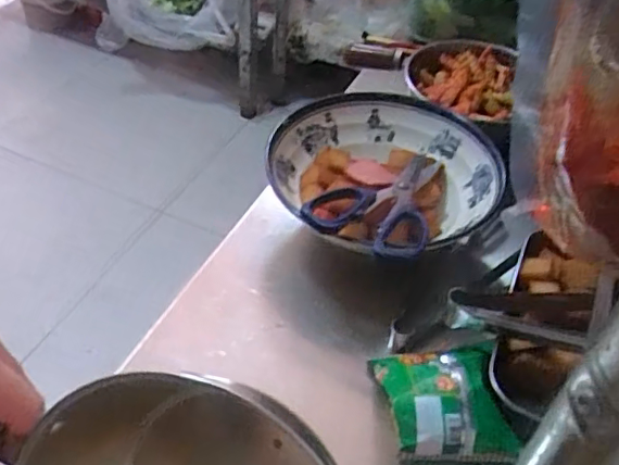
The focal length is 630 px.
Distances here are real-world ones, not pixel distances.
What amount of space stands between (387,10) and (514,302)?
1.52 meters

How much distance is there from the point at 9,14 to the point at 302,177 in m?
2.15

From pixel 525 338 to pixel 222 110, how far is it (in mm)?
1777

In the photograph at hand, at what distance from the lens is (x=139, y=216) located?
1771mm

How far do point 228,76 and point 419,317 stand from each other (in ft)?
6.21

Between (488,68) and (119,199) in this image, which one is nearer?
(488,68)

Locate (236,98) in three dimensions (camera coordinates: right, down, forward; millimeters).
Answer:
(-258, -471, 2199)

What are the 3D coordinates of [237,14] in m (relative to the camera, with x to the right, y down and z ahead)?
(-0.215, -0.649, 1.866)

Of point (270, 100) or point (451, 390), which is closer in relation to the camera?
point (451, 390)

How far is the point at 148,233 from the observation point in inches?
69.19

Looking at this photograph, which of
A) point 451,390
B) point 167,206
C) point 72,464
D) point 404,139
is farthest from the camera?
point 167,206

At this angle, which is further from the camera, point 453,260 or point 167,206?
point 167,206

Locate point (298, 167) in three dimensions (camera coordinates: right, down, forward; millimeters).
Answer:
(-11, -60, 581)

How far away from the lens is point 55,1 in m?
2.13

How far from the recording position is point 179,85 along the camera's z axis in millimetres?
2260

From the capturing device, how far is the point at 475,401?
42.8 cm

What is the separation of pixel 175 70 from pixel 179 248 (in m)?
0.88

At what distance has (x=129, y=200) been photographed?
1.79m

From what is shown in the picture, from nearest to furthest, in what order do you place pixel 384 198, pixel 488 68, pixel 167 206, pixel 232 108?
pixel 384 198, pixel 488 68, pixel 167 206, pixel 232 108

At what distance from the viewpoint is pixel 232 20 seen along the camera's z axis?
183.9 cm

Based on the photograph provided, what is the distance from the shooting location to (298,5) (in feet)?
6.93

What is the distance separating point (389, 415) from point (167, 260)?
1375 mm

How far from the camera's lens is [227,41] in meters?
1.91
